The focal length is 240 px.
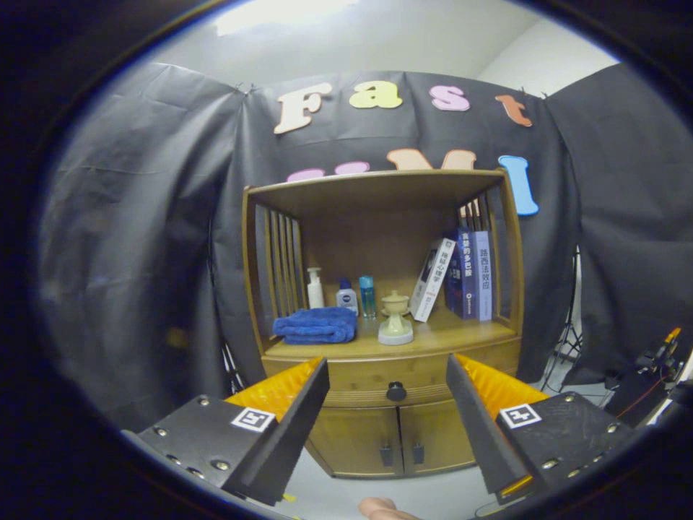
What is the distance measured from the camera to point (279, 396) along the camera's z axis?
0.305ft

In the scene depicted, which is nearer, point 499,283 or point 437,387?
point 437,387

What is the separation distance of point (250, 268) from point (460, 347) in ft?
1.464

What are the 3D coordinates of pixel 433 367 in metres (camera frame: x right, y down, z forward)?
(0.153, 0.228, 0.374)

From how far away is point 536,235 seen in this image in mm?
728

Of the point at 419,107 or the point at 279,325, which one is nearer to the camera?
the point at 279,325

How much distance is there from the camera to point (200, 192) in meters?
0.724

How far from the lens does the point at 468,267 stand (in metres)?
0.528

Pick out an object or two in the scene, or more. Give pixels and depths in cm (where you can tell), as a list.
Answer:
- single wooden cabinet [385, 318]
- folded blue towel [316, 325]: 47.8 cm
- closed drawer [392, 375]: 38.3 cm
- light stand [567, 336]: 80.3 cm

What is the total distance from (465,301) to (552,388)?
1.112 meters

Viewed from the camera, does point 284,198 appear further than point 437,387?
Yes

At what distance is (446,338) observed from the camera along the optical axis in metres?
0.431

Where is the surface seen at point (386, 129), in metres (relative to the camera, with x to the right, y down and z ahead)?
(0.135, -0.610, 0.818)

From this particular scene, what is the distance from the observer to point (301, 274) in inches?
29.19

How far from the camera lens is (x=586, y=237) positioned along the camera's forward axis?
68.0 centimetres

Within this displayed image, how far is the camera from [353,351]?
0.433 metres

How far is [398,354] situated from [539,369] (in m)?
1.029

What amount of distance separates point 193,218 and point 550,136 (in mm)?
1670
